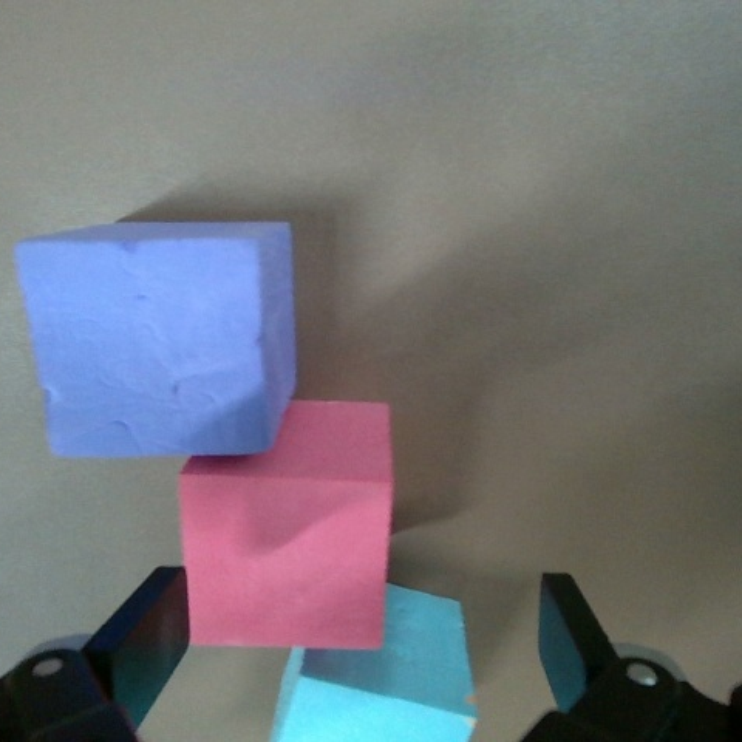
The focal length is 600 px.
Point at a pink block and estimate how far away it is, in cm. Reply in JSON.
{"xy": [288, 524], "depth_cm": 17.0}
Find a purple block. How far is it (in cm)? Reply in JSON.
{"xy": [158, 340], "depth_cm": 15.4}
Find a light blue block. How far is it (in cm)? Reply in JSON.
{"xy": [382, 682], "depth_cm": 19.9}
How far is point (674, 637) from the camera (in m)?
0.261
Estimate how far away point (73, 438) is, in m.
0.161
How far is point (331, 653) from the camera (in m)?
0.202
